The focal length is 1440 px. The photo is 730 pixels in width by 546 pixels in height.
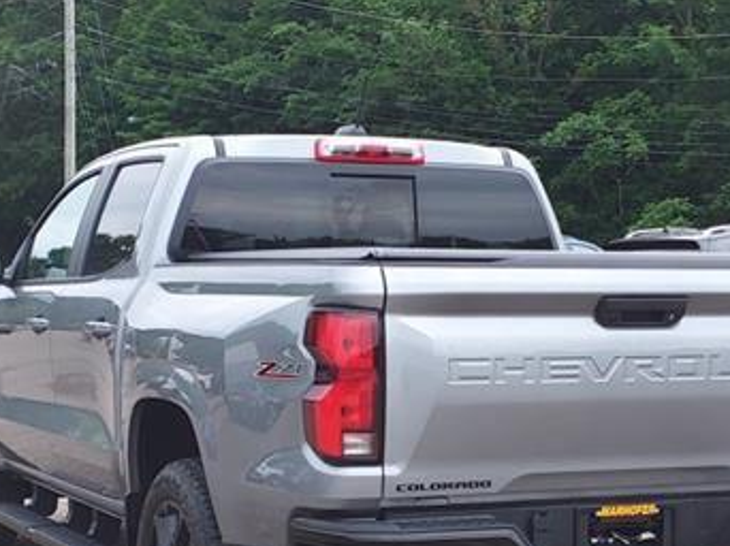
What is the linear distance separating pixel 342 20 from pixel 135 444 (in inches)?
1790

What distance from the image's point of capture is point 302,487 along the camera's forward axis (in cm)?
402

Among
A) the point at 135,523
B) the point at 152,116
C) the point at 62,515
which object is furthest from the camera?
the point at 152,116

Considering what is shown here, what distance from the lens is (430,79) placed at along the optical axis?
46322 millimetres

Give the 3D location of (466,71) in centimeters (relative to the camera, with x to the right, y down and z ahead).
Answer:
(322, -639, 4583)

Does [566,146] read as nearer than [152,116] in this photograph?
Yes

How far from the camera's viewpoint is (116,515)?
218 inches

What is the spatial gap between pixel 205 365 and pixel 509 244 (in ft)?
6.39

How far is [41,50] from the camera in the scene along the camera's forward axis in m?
58.8

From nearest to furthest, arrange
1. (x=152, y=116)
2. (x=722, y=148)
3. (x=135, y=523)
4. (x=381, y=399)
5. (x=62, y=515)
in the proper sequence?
(x=381, y=399) → (x=135, y=523) → (x=62, y=515) → (x=722, y=148) → (x=152, y=116)

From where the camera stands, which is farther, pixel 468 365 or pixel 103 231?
pixel 103 231

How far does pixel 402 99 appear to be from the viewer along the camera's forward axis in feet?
155

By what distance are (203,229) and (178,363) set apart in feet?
2.91

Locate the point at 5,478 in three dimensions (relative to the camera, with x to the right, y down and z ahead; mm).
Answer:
(-1873, 1074, 7505)

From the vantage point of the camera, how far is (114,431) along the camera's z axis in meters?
5.42

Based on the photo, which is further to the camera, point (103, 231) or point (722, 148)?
point (722, 148)

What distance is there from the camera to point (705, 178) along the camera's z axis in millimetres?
43783

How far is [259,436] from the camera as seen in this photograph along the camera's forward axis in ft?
13.9

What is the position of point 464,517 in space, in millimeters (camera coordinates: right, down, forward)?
(279, 688, 4013)

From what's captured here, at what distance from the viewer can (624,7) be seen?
45984 millimetres

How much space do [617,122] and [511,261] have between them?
1593 inches

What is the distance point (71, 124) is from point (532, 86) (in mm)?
16715

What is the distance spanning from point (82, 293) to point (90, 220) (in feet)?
1.57
